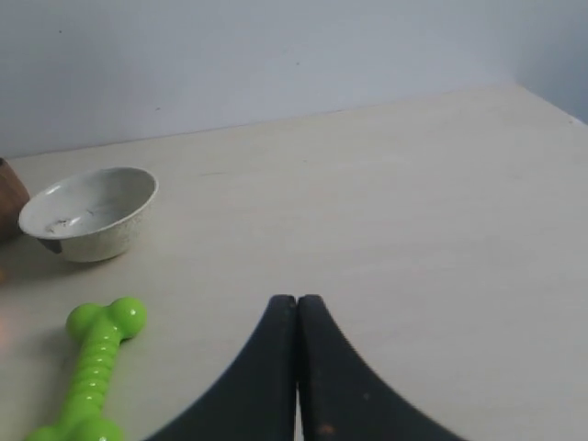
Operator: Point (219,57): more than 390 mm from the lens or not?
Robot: Yes
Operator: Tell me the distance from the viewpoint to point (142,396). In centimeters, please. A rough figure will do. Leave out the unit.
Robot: 31
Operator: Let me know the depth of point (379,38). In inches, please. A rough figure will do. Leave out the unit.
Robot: 26
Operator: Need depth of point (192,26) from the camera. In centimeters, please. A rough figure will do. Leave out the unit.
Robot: 61
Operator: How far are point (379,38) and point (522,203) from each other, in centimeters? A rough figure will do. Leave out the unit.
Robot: 32
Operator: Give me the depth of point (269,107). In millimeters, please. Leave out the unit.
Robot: 689
